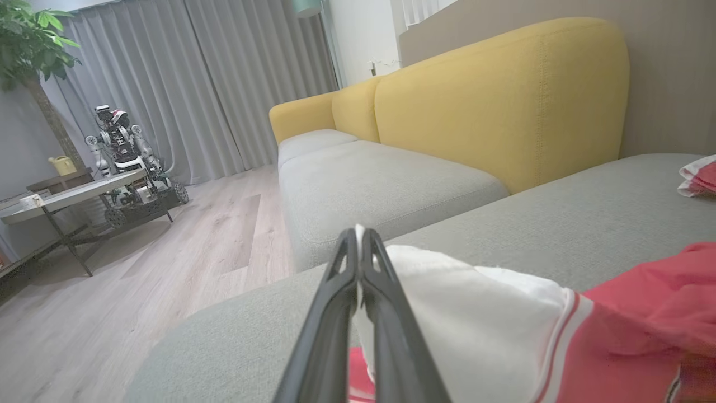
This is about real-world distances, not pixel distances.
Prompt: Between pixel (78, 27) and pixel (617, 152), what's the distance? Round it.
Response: Somewhere around 440 cm.

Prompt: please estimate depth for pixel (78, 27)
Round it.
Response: Approximately 265 cm.

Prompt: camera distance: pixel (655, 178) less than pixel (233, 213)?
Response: yes

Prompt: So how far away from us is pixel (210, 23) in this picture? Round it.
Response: It's roughly 297 cm from the lens.

